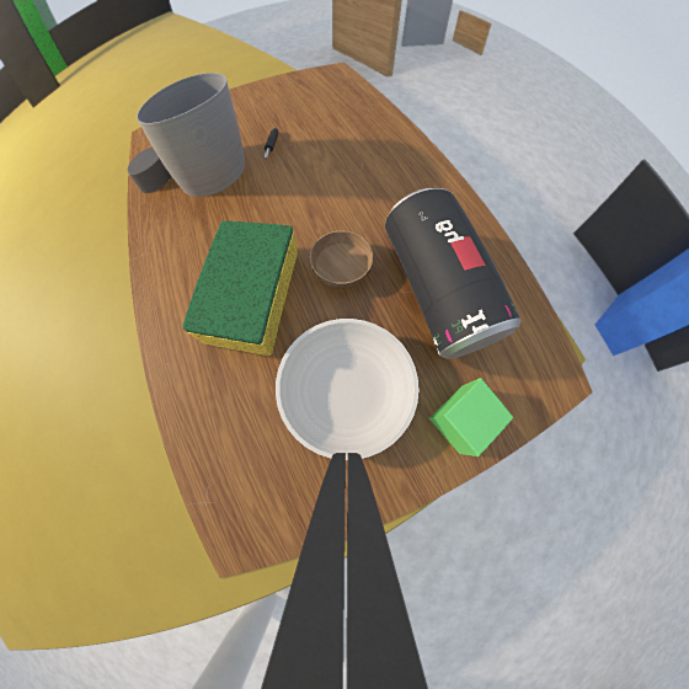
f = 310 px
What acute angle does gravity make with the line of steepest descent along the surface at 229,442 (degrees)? 90
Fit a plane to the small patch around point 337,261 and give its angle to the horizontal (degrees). 0
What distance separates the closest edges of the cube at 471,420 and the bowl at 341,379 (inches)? 0.6
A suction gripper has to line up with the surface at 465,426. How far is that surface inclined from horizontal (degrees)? 1
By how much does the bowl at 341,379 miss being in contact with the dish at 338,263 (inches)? 1.3
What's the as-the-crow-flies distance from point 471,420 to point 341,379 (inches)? 3.9
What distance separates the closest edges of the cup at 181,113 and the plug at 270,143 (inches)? 0.9
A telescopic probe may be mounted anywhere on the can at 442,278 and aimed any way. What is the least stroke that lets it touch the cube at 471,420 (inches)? 0.9
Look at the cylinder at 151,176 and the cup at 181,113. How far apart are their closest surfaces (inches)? 0.5
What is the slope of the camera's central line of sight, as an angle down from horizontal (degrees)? 74
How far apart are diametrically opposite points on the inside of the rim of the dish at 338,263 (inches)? 1.9
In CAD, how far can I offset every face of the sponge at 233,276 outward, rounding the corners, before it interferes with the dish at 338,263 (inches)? 0.6
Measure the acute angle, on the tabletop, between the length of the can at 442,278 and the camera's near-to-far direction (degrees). 20
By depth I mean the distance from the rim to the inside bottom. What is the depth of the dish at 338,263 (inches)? 0.5
